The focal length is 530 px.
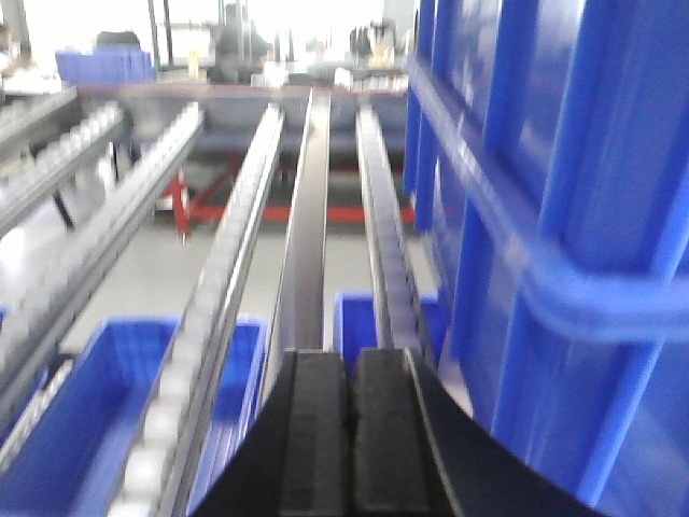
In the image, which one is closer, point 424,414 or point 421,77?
point 424,414

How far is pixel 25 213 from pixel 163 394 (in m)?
0.439

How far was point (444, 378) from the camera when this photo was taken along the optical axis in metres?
0.418

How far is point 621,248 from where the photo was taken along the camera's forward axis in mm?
199

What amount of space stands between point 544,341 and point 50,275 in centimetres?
45.7

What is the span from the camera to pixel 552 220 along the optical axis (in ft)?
0.728

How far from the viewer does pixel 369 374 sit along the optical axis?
4.09 inches

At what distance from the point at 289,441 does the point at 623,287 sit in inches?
6.11

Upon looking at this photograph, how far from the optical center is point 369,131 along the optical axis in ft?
2.737

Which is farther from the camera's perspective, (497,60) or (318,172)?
(318,172)

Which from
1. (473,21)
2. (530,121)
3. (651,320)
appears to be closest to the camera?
(651,320)

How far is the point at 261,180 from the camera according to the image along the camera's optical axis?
2.285ft

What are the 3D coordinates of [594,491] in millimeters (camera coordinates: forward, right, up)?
(243, 114, -114)

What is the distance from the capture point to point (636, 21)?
0.580 ft

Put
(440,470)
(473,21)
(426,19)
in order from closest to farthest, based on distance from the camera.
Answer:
(440,470)
(473,21)
(426,19)

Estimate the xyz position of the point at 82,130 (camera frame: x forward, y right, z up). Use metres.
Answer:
(0.877, -0.428, 0.181)

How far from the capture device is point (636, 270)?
20.0cm

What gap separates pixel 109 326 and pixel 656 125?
1.041 m

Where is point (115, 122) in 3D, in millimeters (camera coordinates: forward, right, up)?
(939, -400, 209)

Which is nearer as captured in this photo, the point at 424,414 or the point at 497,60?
the point at 424,414

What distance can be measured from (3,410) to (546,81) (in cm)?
42.5

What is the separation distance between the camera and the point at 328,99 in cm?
95.0

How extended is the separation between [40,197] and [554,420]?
70.3 centimetres
